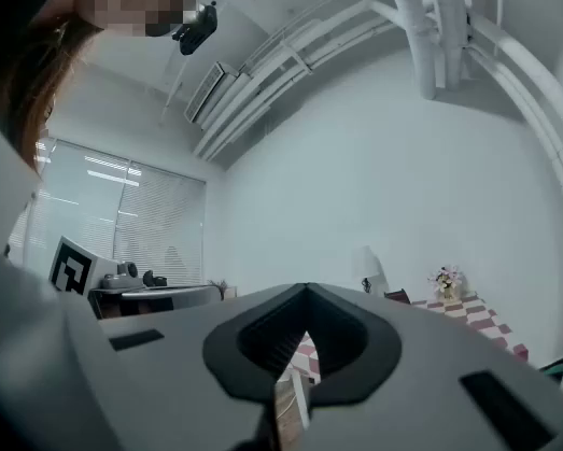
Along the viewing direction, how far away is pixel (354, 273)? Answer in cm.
Around 82.6 cm.
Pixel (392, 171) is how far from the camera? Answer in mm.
Around 839 mm.
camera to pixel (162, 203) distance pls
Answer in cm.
Around 183.2 cm.
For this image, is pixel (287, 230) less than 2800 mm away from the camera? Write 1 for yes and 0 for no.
1
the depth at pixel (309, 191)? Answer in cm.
Around 130.1 cm.
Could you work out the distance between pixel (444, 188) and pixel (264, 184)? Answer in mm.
Around 1587 mm.
